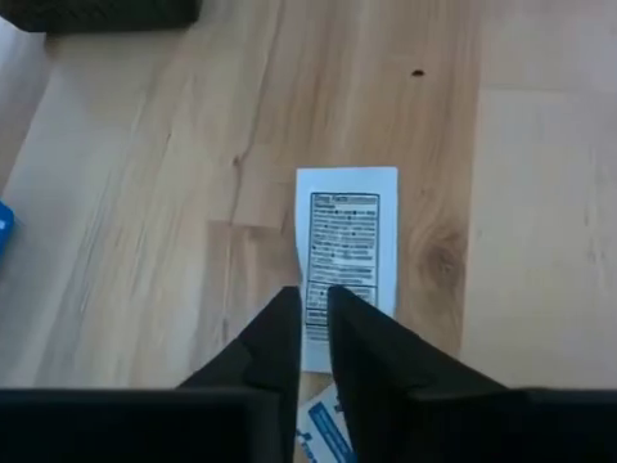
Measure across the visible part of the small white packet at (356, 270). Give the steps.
Physical span ≈ 3.0 cm
Opposite edges: (301, 270), (396, 270)
Span in pixels = 396 - 301 = 95 px
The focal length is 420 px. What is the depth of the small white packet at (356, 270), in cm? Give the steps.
Depth = focal length * physical span / span in pixels = 420 * 3.0 / 95 = 13.3 cm
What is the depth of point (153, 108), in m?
0.168
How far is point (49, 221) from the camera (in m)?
0.160
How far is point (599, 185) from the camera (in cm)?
12.5
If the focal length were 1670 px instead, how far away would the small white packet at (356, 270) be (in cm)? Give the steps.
Depth = focal length * physical span / span in pixels = 1670 * 3.0 / 95 = 52.7 cm
